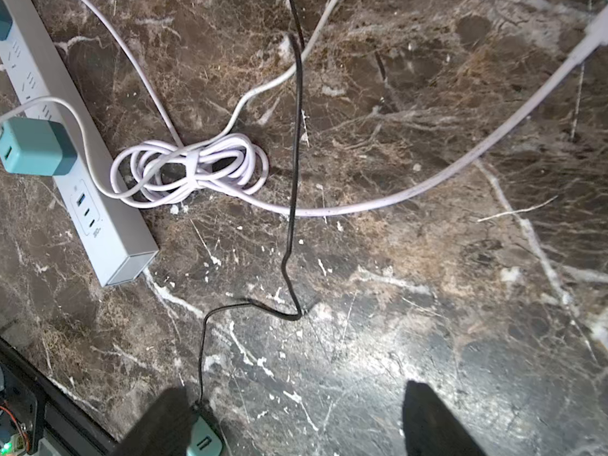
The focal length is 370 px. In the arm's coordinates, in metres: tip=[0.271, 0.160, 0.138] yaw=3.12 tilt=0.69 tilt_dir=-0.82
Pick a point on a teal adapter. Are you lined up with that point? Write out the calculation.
Teal adapter: pixel (36, 151)
Spot straight below the gripper: (411, 294)
Offset right in the image ≈ -0.270 m
Offset up in the image ≈ 0.082 m
Image right, in the arm's axes = (cos(yaw), sin(yaw)) = (cos(3.12), sin(3.12)) = (-1.000, 0.022)
Image up, in the arm's axes = (-sin(yaw), cos(yaw)) = (-0.022, -1.000)
Move = offset right * image right + offset up * image up = -0.270 * (-1.000, 0.022) + 0.082 * (-0.022, -1.000) = (0.268, -0.088) m
Goal = tip + move = (0.271, 0.160) + (0.268, -0.088) = (0.539, 0.072) m
Distance to move = sqrt(0.268^2 + (-0.088)^2) = 0.282 m
Lined up (within 0.02 m)? 0.282 >= 0.02, so no
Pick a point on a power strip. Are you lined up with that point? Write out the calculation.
Power strip: pixel (116, 237)
Spot straight below the gripper: (411, 294)
Offset right in the image ≈ -0.218 m
Offset up in the image ≈ 0.020 m
Image right, in the arm's axes = (cos(yaw), sin(yaw)) = (cos(3.12), sin(3.12)) = (-1.000, 0.022)
Image up, in the arm's axes = (-sin(yaw), cos(yaw)) = (-0.022, -1.000)
Move = offset right * image right + offset up * image up = -0.218 * (-1.000, 0.022) + 0.020 * (-0.022, -1.000) = (0.218, -0.025) m
Goal = tip + move = (0.271, 0.160) + (0.218, -0.025) = (0.489, 0.135) m
Distance to move = sqrt(0.218^2 + (-0.025)^2) = 0.219 m
Lined up (within 0.02 m)? 0.219 >= 0.02, so no
